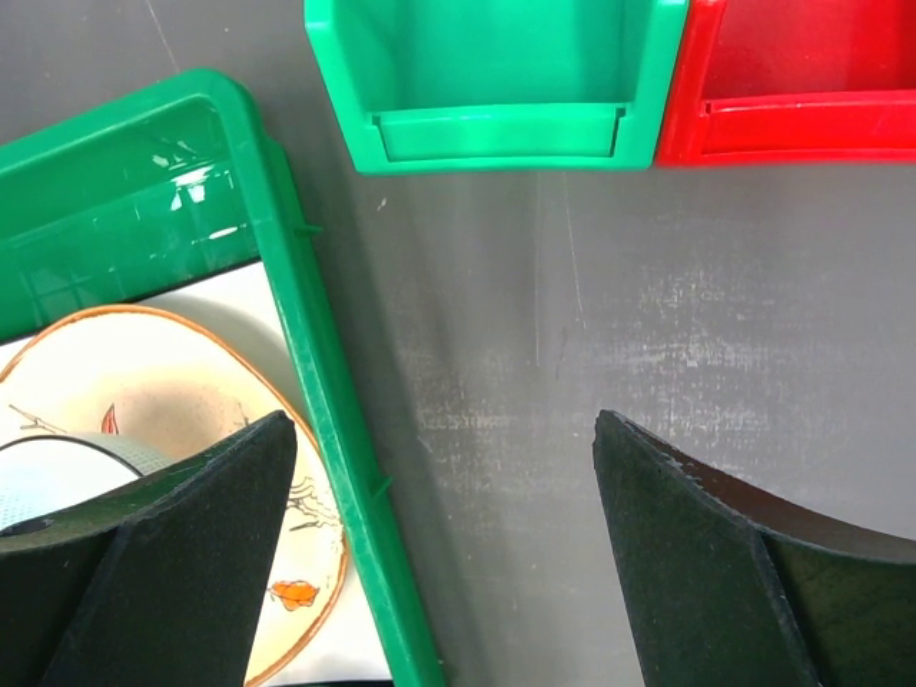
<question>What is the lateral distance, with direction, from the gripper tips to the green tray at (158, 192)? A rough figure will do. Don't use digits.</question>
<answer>left: fifteen centimetres</answer>
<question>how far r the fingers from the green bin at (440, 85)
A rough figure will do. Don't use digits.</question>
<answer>seventeen centimetres</answer>
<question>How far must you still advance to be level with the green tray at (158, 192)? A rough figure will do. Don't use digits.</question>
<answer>sixteen centimetres</answer>
